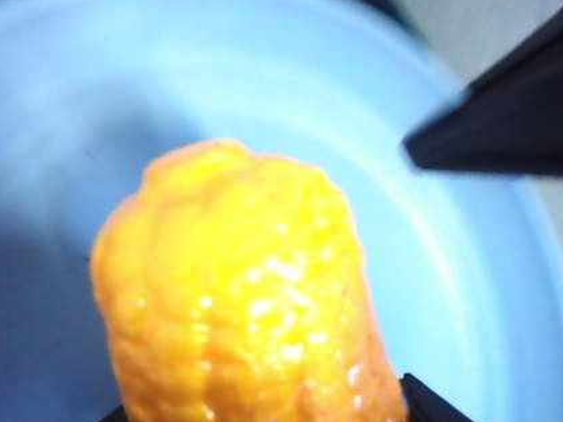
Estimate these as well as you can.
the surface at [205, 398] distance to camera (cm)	8.1
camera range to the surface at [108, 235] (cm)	8.7
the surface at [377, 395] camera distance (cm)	8.9
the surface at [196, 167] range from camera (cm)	8.8
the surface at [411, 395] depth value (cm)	10.7
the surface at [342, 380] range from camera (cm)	8.4
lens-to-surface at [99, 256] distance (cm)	8.7
